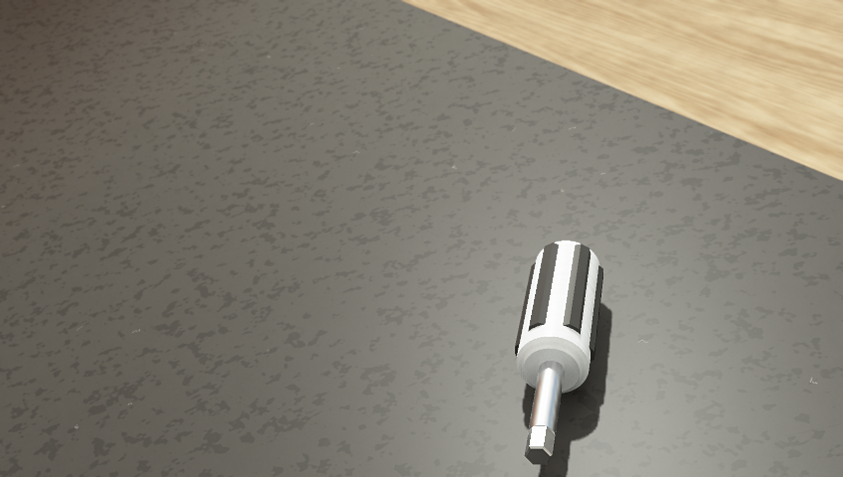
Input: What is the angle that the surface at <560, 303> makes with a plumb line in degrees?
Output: 79 degrees
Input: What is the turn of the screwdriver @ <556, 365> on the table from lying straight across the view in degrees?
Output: 79 degrees
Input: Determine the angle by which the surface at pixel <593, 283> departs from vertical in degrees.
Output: 24 degrees
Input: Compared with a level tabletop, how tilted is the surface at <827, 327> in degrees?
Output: 0 degrees
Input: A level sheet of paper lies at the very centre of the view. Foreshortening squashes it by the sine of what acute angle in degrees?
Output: 30 degrees
